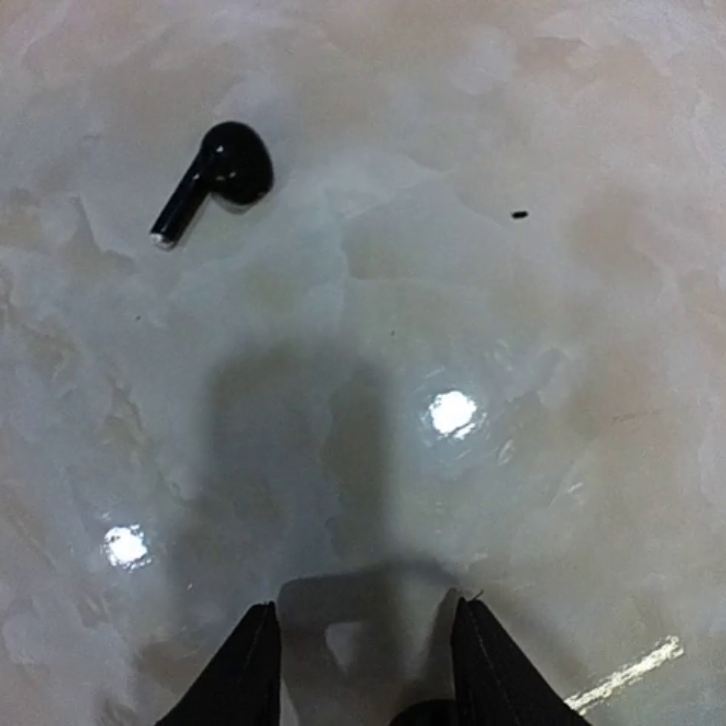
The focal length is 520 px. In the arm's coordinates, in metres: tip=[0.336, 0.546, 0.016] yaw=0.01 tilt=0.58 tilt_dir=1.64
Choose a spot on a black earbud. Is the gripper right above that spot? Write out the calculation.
Black earbud: at (230, 167)
Going straight down, the gripper lands at: (366, 620)
Error right in the picture ≈ -0.026 m
Error up in the picture ≈ 0.093 m
Picture right, in the arm's axes = (cos(yaw), sin(yaw)) = (cos(0.01), sin(0.01)) = (1.000, 0.010)
Picture up, in the arm's axes = (-sin(yaw), cos(yaw)) = (-0.010, 1.000)
Move = error right * picture right + error up * picture up = -0.026 * (1.000, 0.010) + 0.093 * (-0.010, 1.000) = (-0.027, 0.093) m
New position = tip + move = (0.336, 0.546) + (-0.027, 0.093) = (0.309, 0.639) m
Length of the move = sqrt((-0.027)^2 + 0.093^2) = 0.097 m
Lined up (within 0.02 m)? 0.097 >= 0.02, so no
